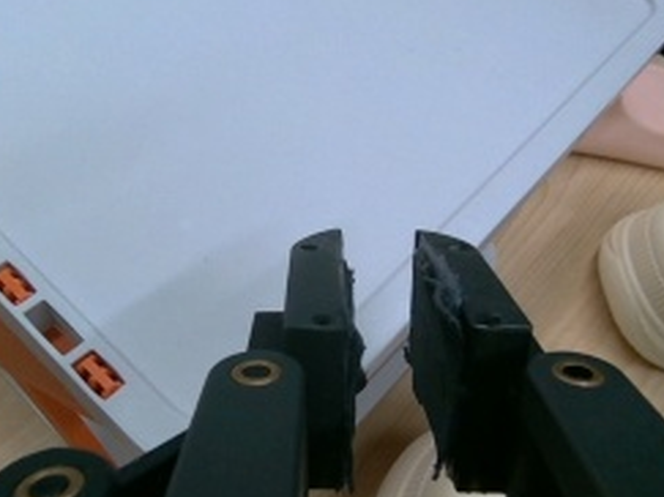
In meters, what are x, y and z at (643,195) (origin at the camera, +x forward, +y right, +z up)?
(0.420, 0.218, 0.037)

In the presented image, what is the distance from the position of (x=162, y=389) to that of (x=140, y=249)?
37 mm

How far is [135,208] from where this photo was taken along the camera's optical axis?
133mm

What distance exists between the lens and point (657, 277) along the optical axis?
0.314 m

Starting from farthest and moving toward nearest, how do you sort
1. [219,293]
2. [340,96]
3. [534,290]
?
[534,290] > [340,96] > [219,293]

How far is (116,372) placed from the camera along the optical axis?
0.105 meters

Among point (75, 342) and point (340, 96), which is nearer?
point (75, 342)

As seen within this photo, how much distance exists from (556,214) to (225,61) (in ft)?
0.956

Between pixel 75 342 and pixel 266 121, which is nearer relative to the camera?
pixel 75 342

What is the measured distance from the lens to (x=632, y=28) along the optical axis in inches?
8.27

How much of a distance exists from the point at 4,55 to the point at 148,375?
9.8cm

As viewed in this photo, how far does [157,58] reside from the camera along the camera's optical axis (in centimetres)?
15.9

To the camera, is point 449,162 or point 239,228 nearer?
point 239,228

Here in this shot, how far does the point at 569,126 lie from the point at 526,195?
0.031 m

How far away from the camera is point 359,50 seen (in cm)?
17.7

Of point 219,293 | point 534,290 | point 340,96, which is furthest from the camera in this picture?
point 534,290

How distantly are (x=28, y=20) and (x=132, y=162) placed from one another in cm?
5.6

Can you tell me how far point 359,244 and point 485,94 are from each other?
75 millimetres

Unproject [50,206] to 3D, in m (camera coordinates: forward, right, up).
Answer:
(0.129, -0.062, 0.009)

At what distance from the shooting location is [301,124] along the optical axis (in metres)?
0.156

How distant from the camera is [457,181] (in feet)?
0.508

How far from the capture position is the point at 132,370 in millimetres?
105

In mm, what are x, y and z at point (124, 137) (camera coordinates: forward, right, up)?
(143, -50, 27)
